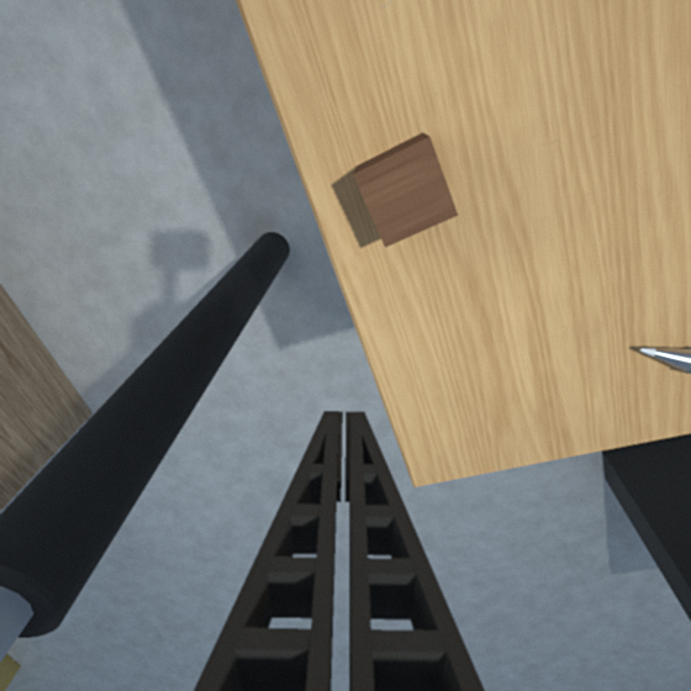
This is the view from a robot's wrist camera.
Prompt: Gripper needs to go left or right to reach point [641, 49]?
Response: right

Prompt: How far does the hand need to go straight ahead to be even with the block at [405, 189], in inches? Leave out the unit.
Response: 3.1

